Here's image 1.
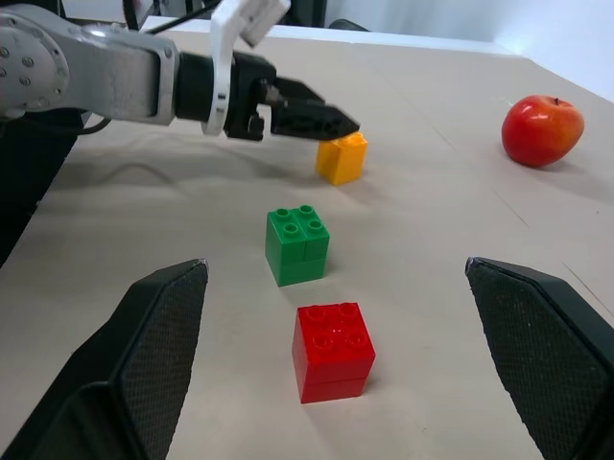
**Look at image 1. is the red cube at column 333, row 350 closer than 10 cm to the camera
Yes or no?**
No.

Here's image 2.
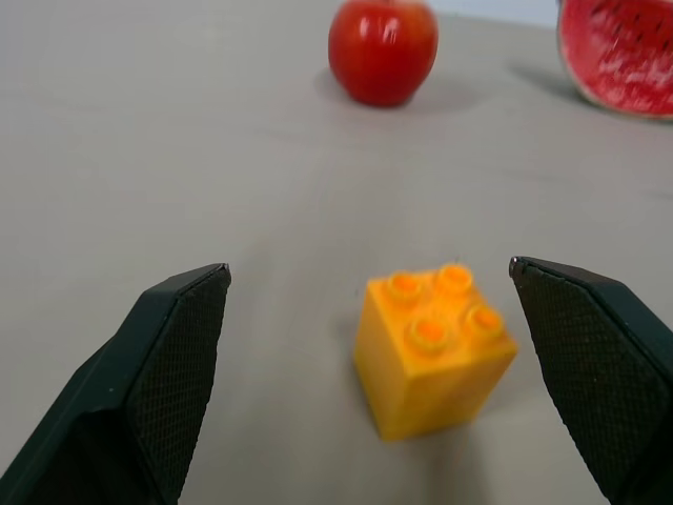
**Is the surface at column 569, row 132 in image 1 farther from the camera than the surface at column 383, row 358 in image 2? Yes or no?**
Yes.

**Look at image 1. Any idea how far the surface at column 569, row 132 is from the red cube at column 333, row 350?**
37.5 cm.

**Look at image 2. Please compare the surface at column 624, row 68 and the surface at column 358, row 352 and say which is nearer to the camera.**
The surface at column 358, row 352.

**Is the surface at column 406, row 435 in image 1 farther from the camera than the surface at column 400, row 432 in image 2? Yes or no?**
Yes.

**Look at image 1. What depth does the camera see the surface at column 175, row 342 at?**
7.7 cm.

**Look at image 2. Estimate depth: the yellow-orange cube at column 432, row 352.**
9.6 cm.

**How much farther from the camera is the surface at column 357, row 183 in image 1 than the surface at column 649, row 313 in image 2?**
28.6 cm.

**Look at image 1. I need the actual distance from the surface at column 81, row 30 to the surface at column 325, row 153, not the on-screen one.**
20.0 cm.

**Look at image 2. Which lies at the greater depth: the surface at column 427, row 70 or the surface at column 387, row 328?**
The surface at column 427, row 70.

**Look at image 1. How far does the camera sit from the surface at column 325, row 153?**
34.1 cm.

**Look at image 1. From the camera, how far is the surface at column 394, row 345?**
22.4 cm.

